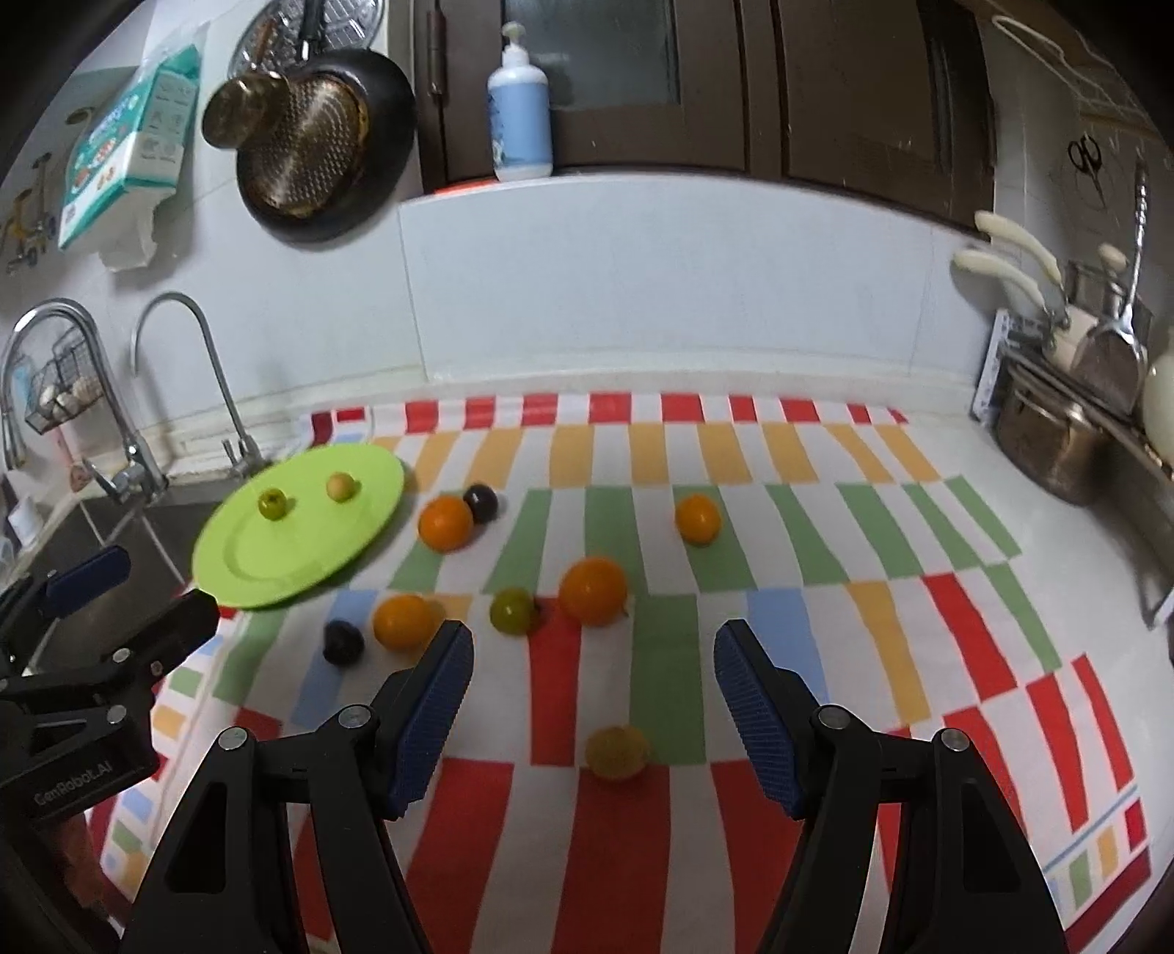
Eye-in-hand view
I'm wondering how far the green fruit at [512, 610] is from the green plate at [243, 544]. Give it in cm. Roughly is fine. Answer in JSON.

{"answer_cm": 28}

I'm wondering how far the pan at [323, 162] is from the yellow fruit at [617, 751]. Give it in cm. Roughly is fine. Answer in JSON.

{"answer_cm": 52}

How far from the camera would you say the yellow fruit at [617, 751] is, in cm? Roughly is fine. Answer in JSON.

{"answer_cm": 18}

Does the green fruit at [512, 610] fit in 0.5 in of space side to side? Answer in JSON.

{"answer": false}

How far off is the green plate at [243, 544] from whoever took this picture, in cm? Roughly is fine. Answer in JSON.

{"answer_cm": 32}

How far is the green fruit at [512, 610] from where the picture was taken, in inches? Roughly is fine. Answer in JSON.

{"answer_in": 10}

